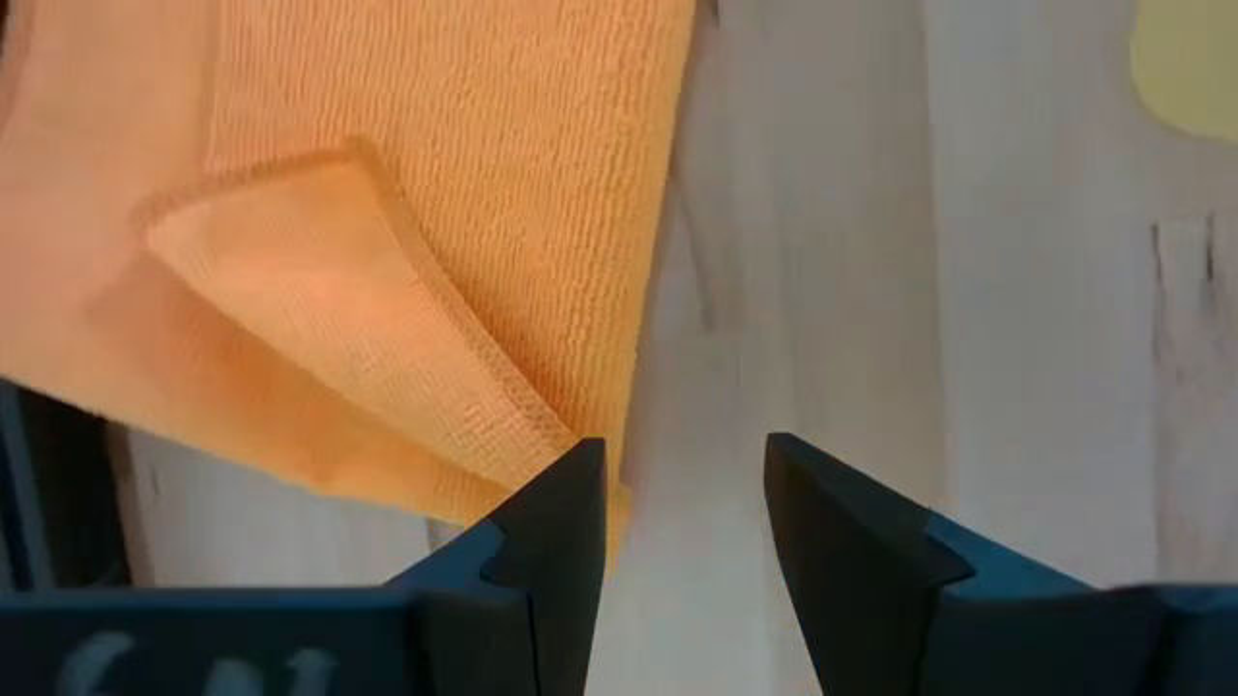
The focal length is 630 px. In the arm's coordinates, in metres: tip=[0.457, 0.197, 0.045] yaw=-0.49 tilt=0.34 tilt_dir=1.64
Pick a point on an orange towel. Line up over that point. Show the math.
Orange towel: at (354, 319)
Going straight down, the gripper lands at: (700, 423)
Offset right in the picture ≈ -0.073 m
Offset up in the picture ≈ 0.024 m
Picture right, in the arm's axes = (cos(yaw), sin(yaw)) = (cos(-0.49), sin(-0.49)) = (0.882, -0.471)
Picture up, in the arm's axes = (-sin(yaw), cos(yaw)) = (0.471, 0.882)
Move = offset right * picture right + offset up * picture up = -0.073 * (0.882, -0.471) + 0.024 * (0.471, 0.882) = (-0.053, 0.056) m
New position = tip + move = (0.457, 0.197) + (-0.053, 0.056) = (0.404, 0.253) m
Distance to move = sqrt((-0.053)^2 + 0.056^2) = 0.077 m
Lined up to begin with (within 0.02 m)? 0.077 >= 0.02, so no
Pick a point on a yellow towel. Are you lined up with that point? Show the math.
Yellow towel: at (1184, 41)
Going straight down, the gripper lands at: (700, 423)
Offset right in the picture ≈ 0.098 m
Offset up in the picture ≈ 0.082 m
Picture right, in the arm's axes = (cos(yaw), sin(yaw)) = (cos(-0.49), sin(-0.49)) = (0.882, -0.471)
Picture up, in the arm's axes = (-sin(yaw), cos(yaw)) = (0.471, 0.882)
Move = offset right * picture right + offset up * picture up = 0.098 * (0.882, -0.471) + 0.082 * (0.471, 0.882) = (0.125, 0.026) m
New position = tip + move = (0.457, 0.197) + (0.125, 0.026) = (0.582, 0.223) m
Distance to move = sqrt(0.125^2 + 0.026^2) = 0.128 m
Lined up (within 0.02 m)? 0.128 >= 0.02, so no
